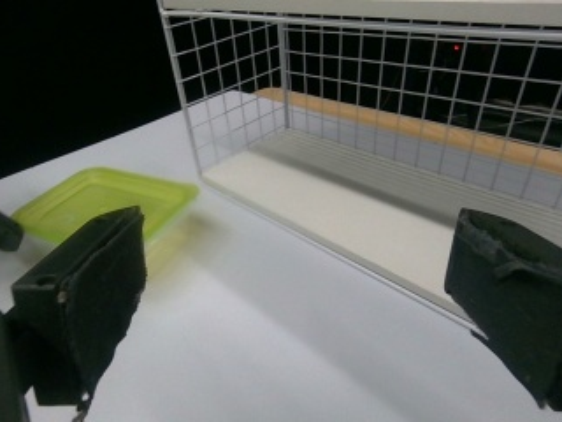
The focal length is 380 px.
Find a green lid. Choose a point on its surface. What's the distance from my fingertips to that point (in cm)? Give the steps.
Where the fingertips would meet: pixel (287, 233), depth: about 11.2 cm
Green lid: pixel (100, 189), depth: about 39.0 cm
Forward = object depth - fingertip depth = 39.0 - 11.2 = 27.8 cm
Right of the fingertips: about -16.9 cm
Down from the fingertips: about -2.9 cm
Distance = sqrt(forward^2 + right^2 + down^2) = sqrt(27.8^2 + (-16.9)^2 + (-2.9)^2) = 32.7 cm
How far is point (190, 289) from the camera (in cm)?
32.2
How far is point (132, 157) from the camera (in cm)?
53.7
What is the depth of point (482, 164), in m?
0.407
